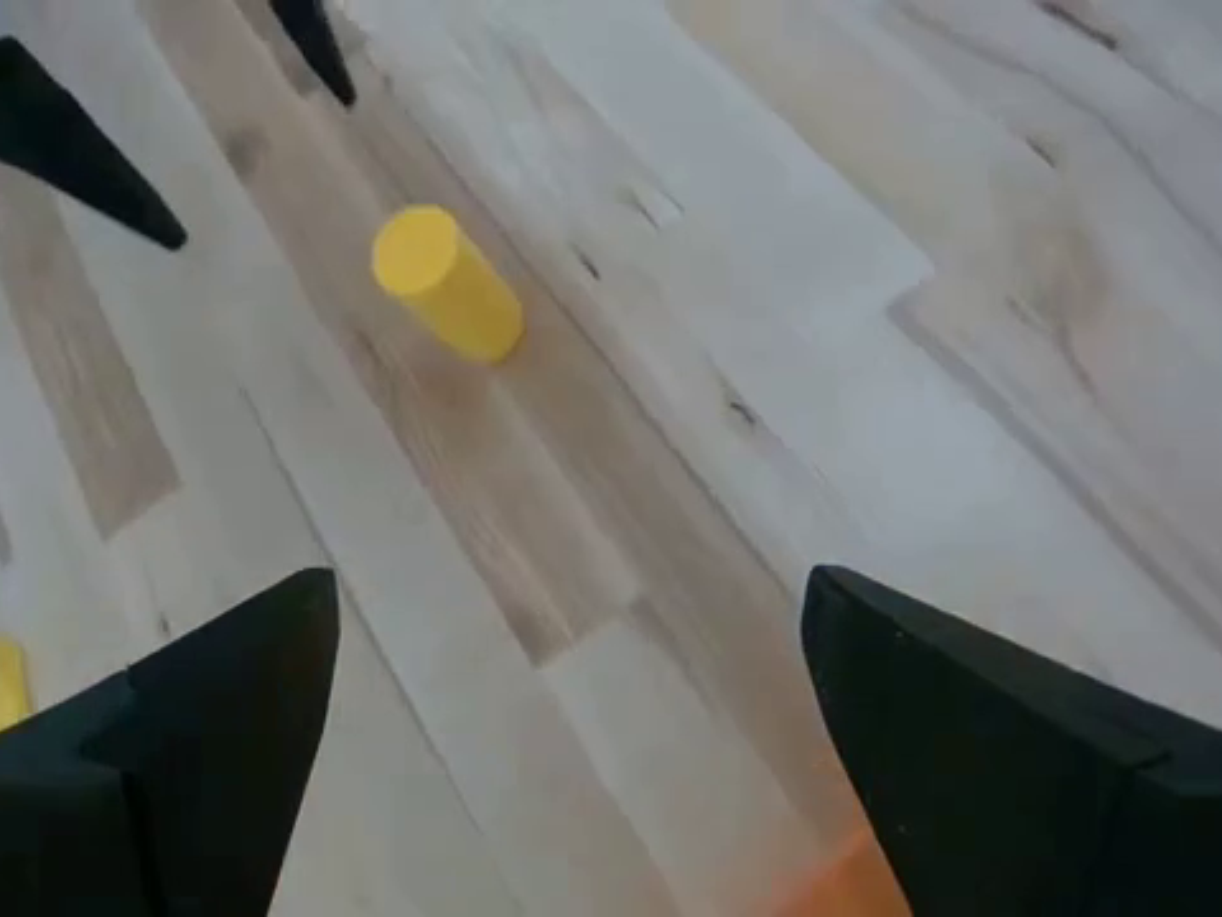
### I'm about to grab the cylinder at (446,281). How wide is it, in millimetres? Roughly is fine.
about 29 millimeters

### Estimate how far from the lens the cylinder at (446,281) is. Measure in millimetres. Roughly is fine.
about 249 millimeters

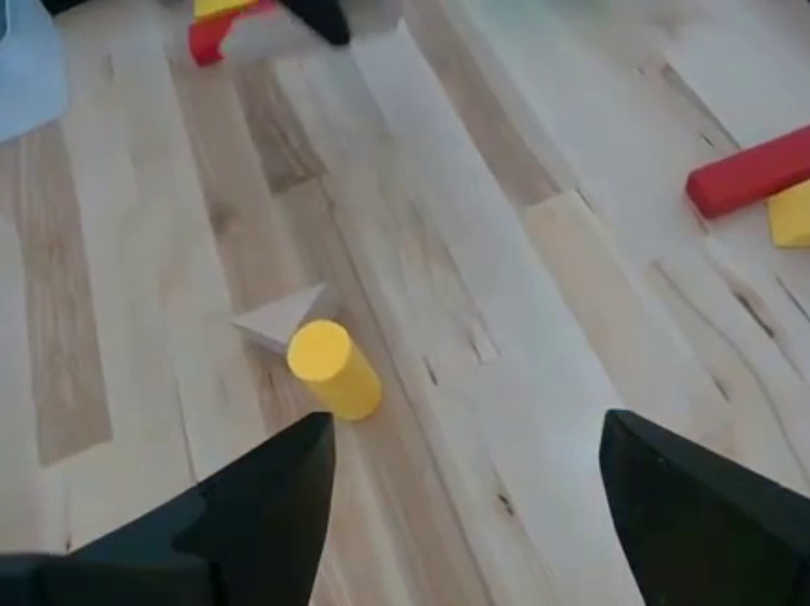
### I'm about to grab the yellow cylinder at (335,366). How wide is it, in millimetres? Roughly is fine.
about 29 millimeters

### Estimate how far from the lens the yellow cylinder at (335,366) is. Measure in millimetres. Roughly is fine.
about 267 millimeters

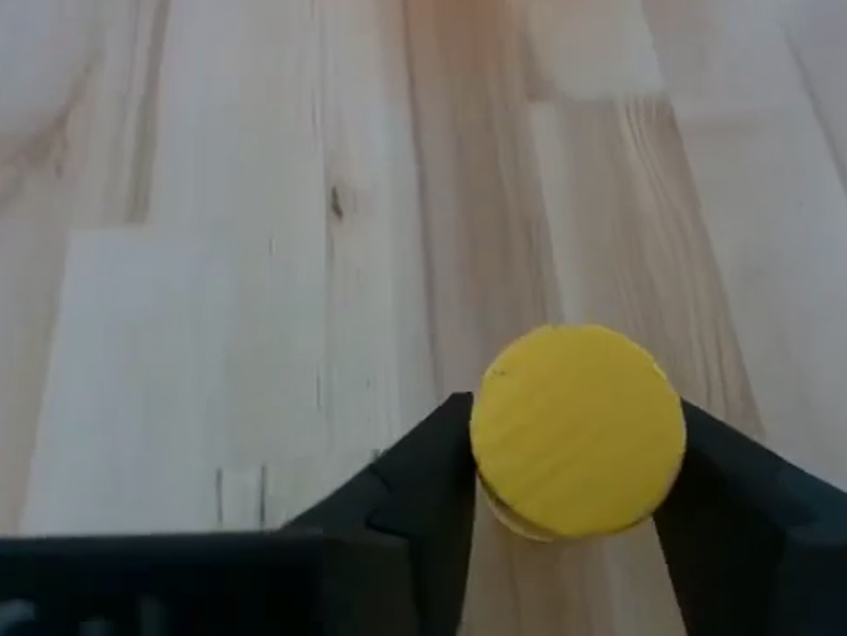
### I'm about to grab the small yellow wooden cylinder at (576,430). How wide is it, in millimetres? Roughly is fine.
about 30 millimeters

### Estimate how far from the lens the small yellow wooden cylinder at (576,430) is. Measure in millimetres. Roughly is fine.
about 80 millimeters

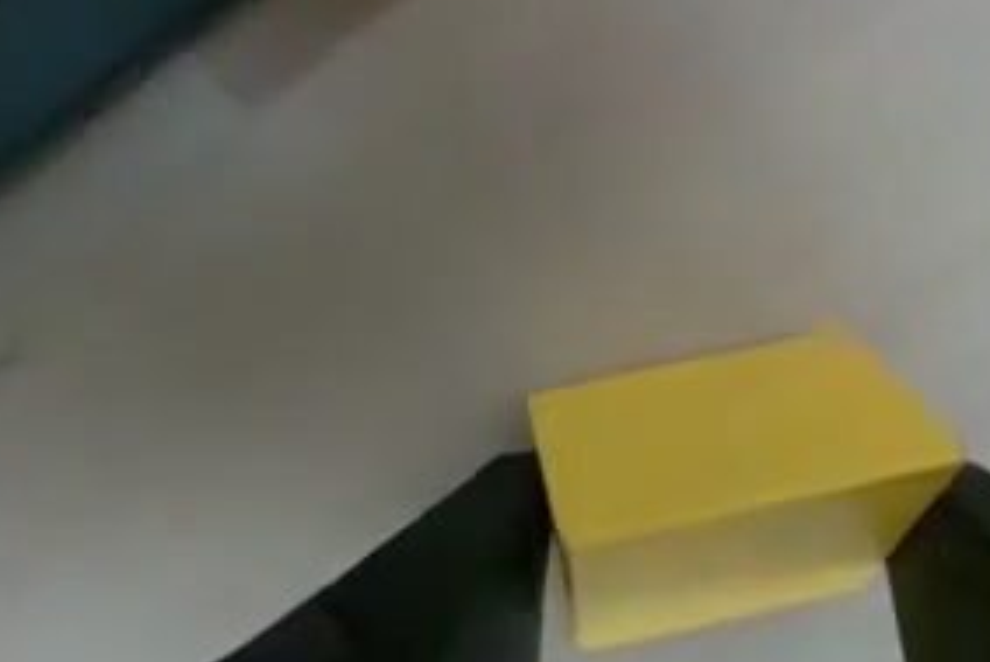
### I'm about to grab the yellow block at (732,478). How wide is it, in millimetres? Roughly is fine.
about 23 millimeters

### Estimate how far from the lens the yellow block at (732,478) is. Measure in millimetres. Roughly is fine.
about 89 millimeters

